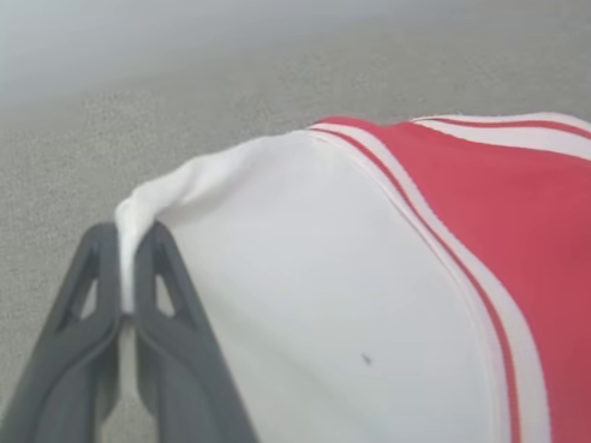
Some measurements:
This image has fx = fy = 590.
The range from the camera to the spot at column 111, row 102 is 416 mm.
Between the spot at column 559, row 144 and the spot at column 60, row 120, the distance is 307 mm.
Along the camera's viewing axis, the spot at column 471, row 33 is 471 mm out.
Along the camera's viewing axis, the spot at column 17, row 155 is 378 mm out.
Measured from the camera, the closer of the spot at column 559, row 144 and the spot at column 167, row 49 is the spot at column 559, row 144.
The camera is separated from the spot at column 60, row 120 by 404 mm.
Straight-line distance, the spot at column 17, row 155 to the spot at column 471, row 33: 343 mm.
